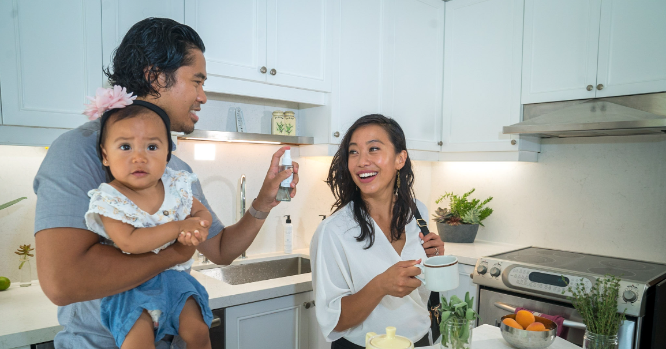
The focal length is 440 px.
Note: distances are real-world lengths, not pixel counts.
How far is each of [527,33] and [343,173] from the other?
1.79 meters

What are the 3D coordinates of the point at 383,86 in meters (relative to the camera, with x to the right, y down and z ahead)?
(0.32, -0.57, 2.80)

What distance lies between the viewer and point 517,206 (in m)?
3.10

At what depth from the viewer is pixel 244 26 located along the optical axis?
216 centimetres

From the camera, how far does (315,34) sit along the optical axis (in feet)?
8.07

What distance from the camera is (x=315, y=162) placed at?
2.97 m

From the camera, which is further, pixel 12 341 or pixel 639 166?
pixel 639 166

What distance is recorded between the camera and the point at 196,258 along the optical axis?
243cm

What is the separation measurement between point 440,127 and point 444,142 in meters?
0.12

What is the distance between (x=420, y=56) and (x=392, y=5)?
41 cm

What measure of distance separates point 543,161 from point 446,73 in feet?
3.00

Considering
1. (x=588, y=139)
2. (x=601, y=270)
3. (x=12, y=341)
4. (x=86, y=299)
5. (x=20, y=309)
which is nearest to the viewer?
(x=86, y=299)

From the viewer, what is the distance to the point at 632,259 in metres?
2.63

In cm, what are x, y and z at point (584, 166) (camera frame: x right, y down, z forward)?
(162, -5, 282)

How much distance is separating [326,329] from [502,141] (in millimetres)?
1960

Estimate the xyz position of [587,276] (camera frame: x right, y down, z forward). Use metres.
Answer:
(1.26, 0.50, 2.16)

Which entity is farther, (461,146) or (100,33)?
(461,146)

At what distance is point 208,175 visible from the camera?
98.0 inches

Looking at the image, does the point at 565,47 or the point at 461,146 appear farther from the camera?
the point at 461,146

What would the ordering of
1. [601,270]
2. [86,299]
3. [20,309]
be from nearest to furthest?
[86,299] → [20,309] → [601,270]

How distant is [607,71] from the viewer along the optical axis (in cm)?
245

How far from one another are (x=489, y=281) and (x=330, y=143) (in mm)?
1188

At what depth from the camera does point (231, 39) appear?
2.12 meters
